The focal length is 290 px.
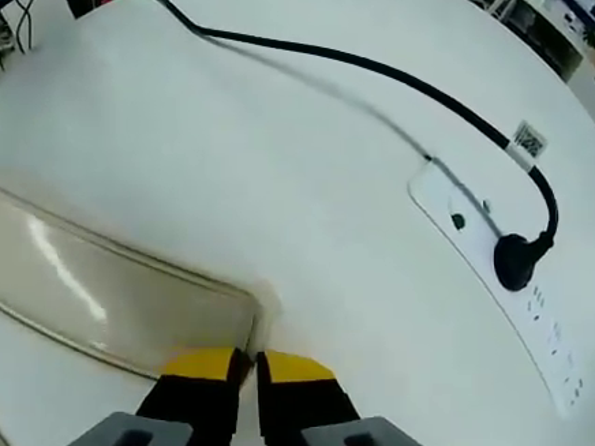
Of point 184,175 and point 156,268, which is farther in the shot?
point 184,175

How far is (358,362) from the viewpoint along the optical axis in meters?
0.125

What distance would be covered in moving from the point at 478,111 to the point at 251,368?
270mm

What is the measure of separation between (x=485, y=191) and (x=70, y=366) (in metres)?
0.280

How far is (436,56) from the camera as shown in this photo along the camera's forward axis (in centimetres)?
24.1

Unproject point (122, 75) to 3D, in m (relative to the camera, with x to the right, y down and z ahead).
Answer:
(-0.139, -0.124, 0.181)

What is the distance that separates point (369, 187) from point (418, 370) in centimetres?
10.4

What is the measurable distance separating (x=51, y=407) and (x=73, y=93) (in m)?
0.240

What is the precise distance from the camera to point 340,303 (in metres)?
0.135

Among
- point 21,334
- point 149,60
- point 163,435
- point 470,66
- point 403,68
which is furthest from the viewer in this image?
point 470,66

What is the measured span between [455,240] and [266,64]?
18.1 cm

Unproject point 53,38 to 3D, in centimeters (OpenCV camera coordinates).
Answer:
(-30.2, -24.6, 21.1)

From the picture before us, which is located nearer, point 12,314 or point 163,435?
point 163,435

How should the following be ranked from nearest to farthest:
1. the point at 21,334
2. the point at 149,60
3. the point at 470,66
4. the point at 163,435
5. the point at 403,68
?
the point at 163,435 < the point at 21,334 < the point at 149,60 < the point at 403,68 < the point at 470,66

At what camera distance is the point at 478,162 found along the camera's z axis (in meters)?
0.186

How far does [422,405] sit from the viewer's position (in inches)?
4.65

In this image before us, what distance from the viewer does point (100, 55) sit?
193mm

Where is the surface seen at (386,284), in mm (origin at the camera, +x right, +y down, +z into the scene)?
(47, 31, 141)

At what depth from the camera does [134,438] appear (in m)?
0.046

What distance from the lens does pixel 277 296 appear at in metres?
0.132

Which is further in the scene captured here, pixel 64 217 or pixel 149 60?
pixel 149 60

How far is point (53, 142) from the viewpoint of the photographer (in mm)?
150

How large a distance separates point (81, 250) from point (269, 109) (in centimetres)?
14.5
